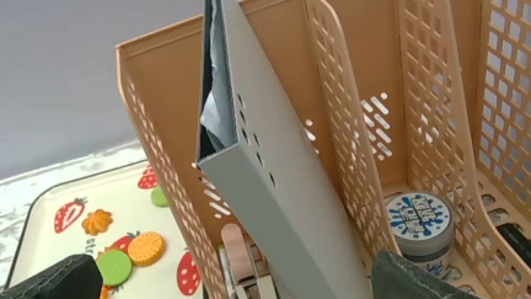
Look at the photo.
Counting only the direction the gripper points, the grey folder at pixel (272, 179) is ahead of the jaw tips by 0.080 metres.
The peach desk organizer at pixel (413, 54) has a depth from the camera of 0.428 metres.
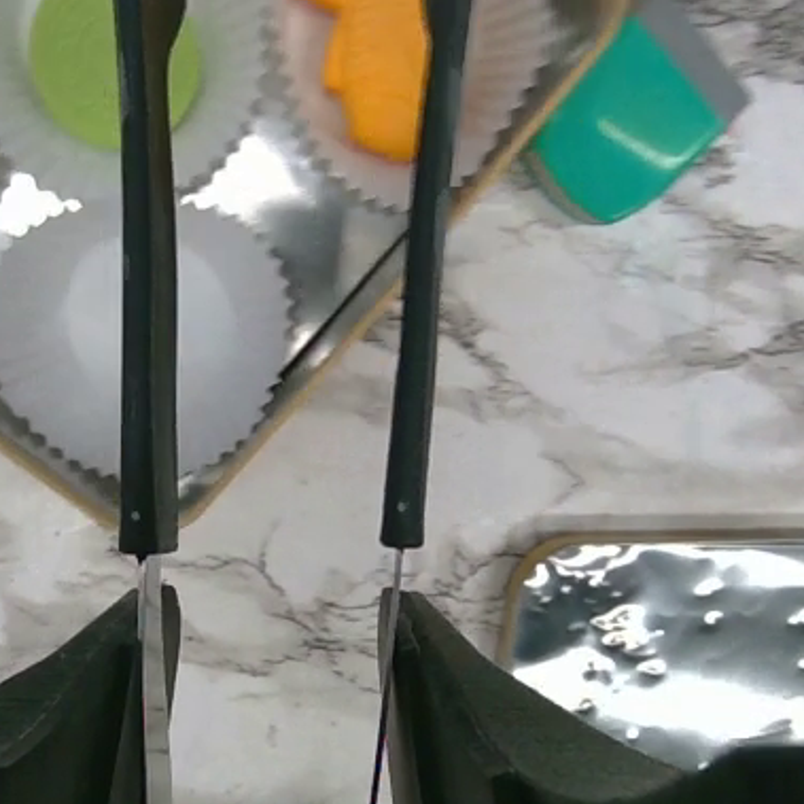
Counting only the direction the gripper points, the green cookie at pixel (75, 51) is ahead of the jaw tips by 0.147 metres.
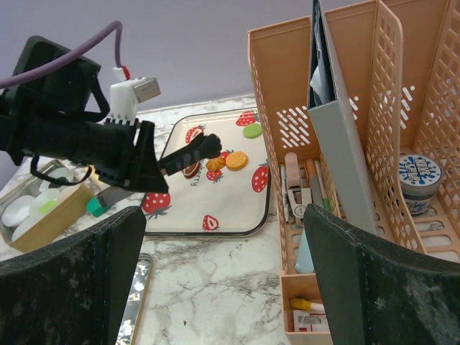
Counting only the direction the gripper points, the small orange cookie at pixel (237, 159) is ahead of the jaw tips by 0.326 metres.
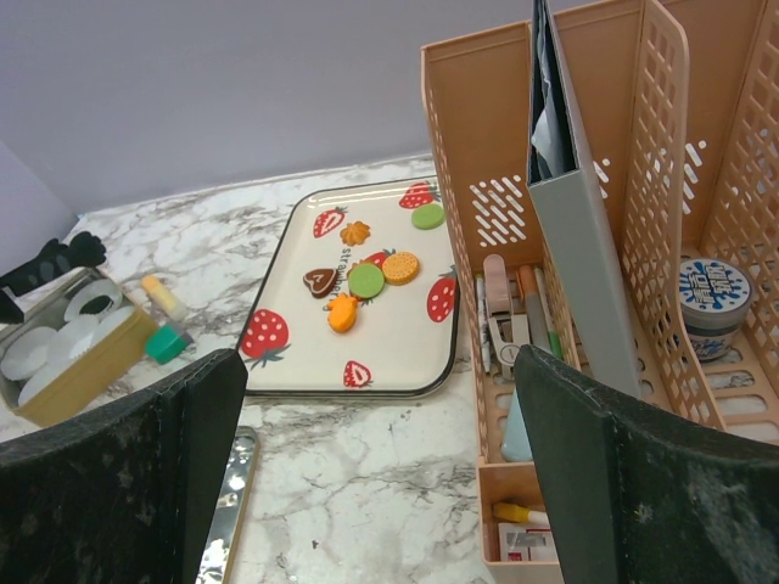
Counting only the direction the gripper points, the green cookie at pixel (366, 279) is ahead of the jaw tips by 0.317 metres.
